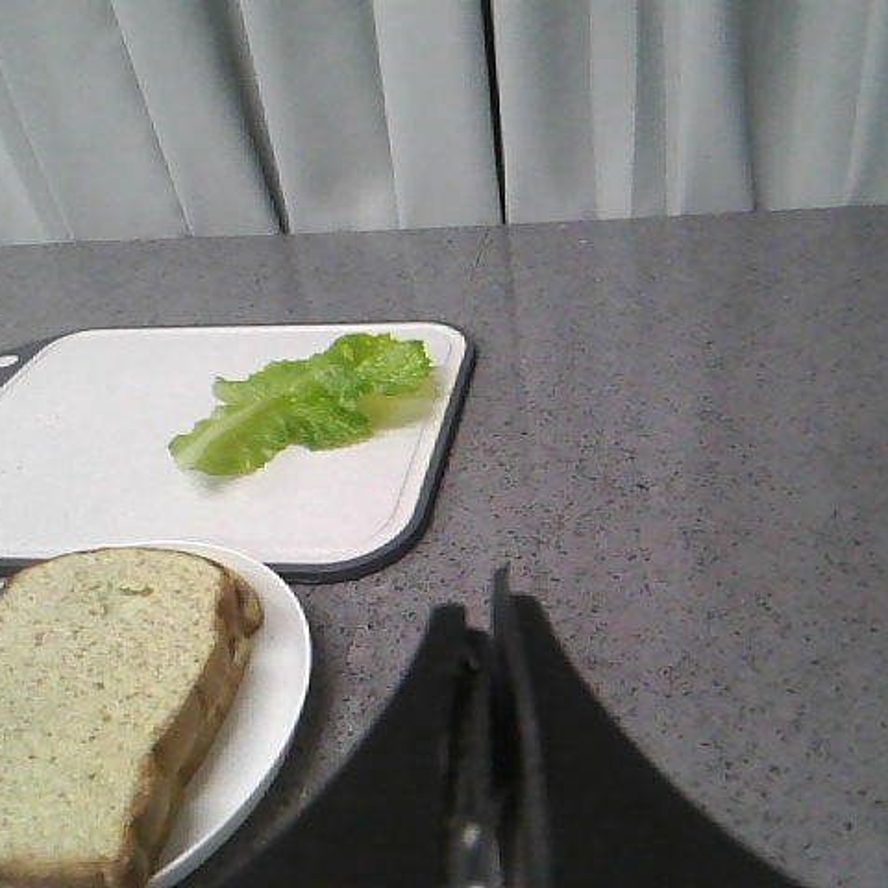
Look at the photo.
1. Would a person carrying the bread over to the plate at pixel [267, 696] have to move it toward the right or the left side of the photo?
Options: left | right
right
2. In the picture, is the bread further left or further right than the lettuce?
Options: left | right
left
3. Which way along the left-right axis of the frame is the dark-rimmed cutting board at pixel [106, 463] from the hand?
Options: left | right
left
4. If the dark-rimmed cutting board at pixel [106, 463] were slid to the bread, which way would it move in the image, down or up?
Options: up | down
down
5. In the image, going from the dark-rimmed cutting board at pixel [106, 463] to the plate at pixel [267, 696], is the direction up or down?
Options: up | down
down
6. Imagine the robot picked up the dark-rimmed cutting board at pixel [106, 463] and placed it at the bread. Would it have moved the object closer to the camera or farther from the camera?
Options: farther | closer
closer
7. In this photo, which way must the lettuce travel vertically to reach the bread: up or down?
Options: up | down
down
